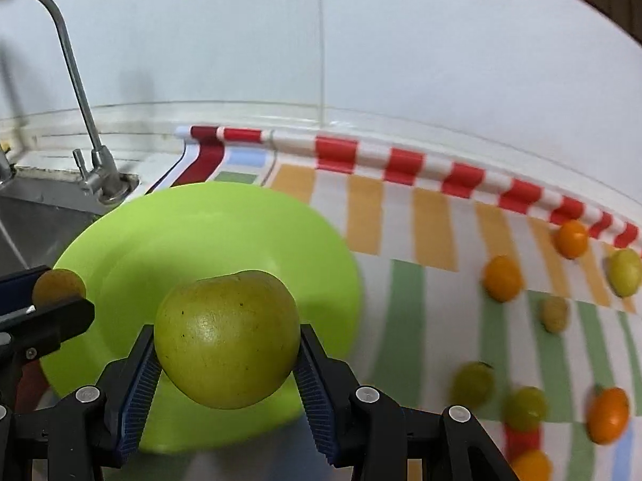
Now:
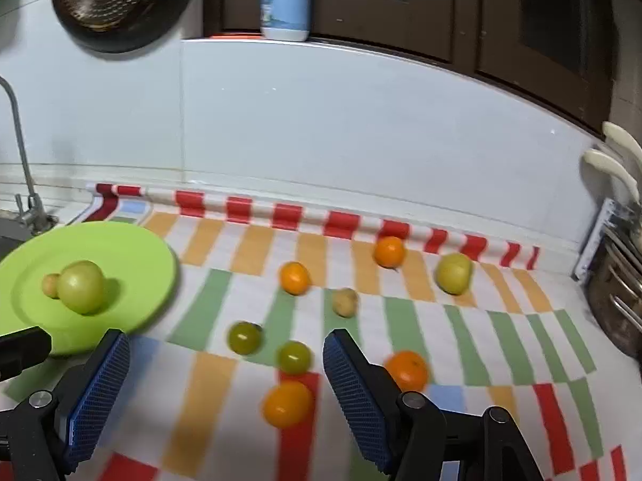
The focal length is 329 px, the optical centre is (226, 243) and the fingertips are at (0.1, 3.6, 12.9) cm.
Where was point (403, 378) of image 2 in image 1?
[612, 422]
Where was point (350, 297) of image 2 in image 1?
[565, 310]
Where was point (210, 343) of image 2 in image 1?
[425, 388]
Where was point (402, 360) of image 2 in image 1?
[613, 398]
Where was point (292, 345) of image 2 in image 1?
[526, 391]
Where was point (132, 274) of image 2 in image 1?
[284, 269]
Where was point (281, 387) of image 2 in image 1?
[516, 456]
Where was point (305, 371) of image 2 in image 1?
[535, 424]
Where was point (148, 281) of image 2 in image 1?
[318, 287]
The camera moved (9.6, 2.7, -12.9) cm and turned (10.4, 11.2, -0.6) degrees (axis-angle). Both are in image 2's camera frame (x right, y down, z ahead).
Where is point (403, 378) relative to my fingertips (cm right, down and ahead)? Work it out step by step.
In image 1: (612, 422)
Lens distortion: too large to triangulate
Depth by eye ≈ 21.0 cm
Right of the camera ≈ 13.5 cm
Down from the camera ≈ 10.3 cm
From the fingertips = (right, down, depth) - fingertips = (13.5, 10.3, 21.0) - (0.1, 3.6, 12.9) = (13.4, 6.7, 8.1) cm
Is that point where the fingertips would close? no
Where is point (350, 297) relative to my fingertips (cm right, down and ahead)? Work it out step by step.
In image 1: (565, 310)
Lens distortion: too large to triangulate
Depth by eye ≈ 29.7 cm
Right of the camera ≈ 12.0 cm
Down from the camera ≈ 5.2 cm
From the fingertips = (right, down, depth) - fingertips = (12.0, 5.2, 29.7) - (0.1, 3.6, 12.9) = (11.9, 1.6, 16.8) cm
Is that point where the fingertips would close? no
